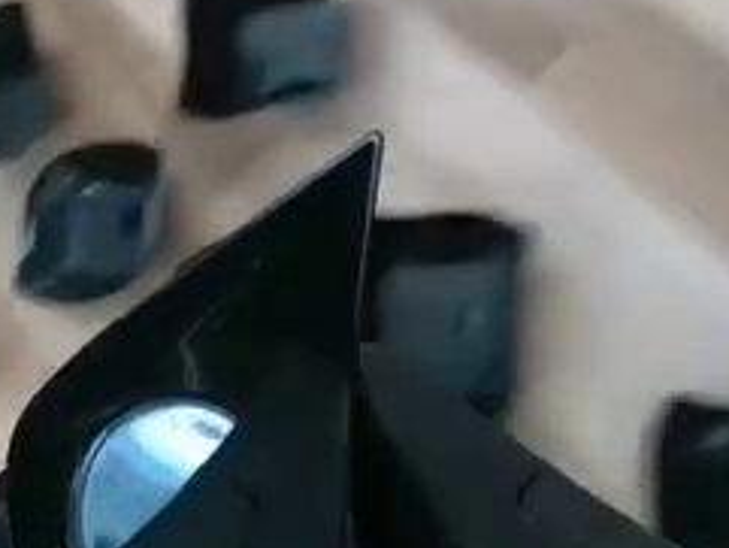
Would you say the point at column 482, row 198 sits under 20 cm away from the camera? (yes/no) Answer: No
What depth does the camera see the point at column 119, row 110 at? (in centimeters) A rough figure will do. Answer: 53 cm
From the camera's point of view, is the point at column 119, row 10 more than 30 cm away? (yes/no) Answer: Yes
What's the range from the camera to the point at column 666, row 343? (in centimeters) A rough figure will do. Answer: 40 cm
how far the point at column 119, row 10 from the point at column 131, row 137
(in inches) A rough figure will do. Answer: 3 in
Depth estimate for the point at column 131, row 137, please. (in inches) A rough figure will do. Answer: 21 in
